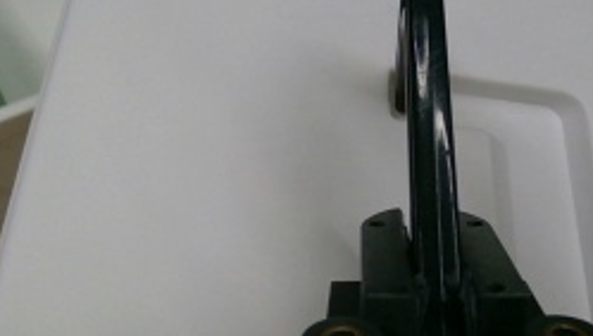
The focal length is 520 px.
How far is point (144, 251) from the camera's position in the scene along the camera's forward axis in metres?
0.170

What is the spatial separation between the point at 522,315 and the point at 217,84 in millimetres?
150

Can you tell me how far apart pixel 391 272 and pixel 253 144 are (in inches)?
4.47

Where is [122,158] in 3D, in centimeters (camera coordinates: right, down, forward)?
(-5.6, -0.3, 18.3)

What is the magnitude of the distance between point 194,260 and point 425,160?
0.101 meters

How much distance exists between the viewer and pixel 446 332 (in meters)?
0.079

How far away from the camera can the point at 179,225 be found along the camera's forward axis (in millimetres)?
175

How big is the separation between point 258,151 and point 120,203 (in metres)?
0.048

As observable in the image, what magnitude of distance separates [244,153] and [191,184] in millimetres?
21

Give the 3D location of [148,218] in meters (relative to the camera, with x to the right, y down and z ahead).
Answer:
(-0.047, 0.017, 0.175)

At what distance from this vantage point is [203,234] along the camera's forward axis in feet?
0.571

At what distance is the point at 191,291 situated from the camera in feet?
0.544

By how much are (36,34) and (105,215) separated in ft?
0.831

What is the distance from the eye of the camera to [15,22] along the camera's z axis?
0.382 metres

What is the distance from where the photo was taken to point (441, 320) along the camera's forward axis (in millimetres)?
80

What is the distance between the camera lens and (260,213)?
0.179m

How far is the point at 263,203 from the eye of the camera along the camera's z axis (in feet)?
0.592

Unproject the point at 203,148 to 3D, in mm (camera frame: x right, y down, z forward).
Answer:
(-31, -6, 187)
